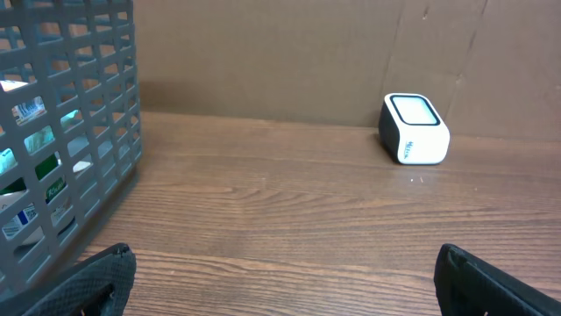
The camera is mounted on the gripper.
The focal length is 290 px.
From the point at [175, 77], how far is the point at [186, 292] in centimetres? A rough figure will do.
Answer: 47
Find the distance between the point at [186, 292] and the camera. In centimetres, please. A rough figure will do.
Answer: 27
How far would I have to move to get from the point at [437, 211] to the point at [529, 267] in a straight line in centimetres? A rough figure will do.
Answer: 11
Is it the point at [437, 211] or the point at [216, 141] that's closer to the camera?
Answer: point at [437, 211]
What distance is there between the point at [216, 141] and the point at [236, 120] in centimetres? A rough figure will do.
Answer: 10
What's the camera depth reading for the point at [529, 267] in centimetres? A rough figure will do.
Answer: 31
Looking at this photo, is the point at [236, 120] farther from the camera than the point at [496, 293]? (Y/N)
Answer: Y
